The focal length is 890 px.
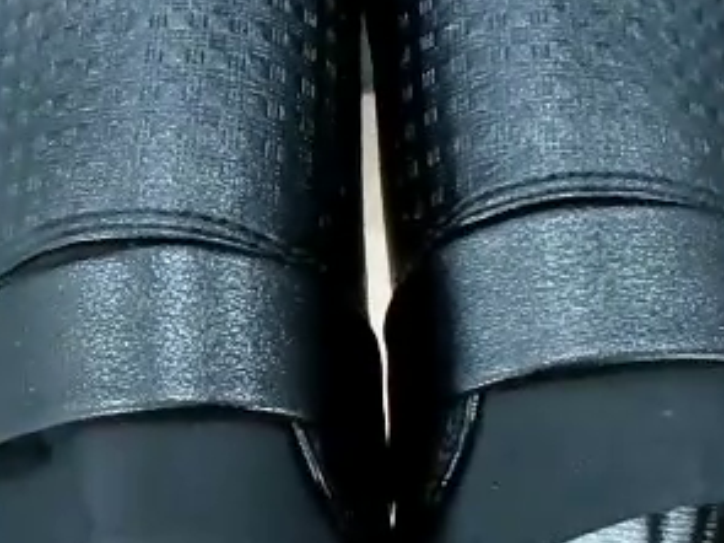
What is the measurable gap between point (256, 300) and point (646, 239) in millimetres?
49

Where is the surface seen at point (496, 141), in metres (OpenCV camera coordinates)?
(0.018, -0.018, 0.118)

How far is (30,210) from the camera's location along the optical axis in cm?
11.3

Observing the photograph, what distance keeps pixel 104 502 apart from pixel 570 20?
3.40 inches

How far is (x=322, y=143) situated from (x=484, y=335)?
36mm

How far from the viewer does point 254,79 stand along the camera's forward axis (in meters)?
0.119

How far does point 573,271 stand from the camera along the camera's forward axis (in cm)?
10.8

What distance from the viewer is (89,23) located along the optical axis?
115 mm

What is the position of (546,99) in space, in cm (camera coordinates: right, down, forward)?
(2.4, -2.3, 11.6)

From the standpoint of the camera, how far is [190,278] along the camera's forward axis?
10.8 cm

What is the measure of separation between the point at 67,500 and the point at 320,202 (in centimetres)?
5.2

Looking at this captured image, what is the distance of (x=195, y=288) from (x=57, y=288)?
0.058ft

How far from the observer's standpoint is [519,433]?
0.345 feet

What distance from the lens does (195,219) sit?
0.111 m

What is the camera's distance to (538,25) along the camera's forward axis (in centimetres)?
11.8

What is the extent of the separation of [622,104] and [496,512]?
0.182 ft

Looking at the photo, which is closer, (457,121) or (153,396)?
(153,396)

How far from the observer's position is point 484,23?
12.2 cm

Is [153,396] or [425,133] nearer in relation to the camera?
[153,396]

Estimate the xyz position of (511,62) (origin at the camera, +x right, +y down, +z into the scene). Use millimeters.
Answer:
(20, -29, 119)
